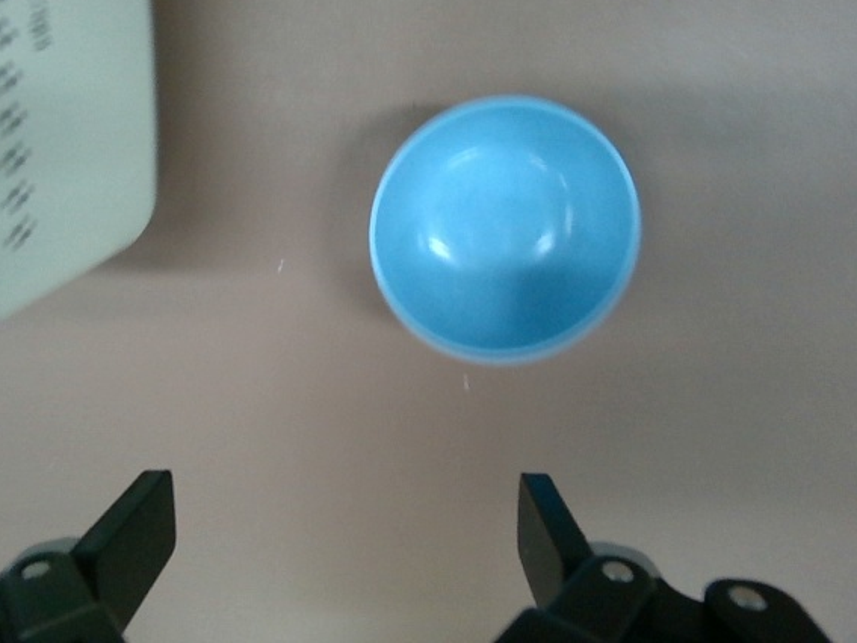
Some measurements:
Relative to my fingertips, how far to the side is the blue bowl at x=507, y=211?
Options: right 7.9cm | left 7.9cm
right 7.9cm
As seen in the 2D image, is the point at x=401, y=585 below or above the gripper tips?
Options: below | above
below
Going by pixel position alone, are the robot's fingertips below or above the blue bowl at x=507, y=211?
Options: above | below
below
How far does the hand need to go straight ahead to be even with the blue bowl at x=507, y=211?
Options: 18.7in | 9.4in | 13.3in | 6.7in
6.7in
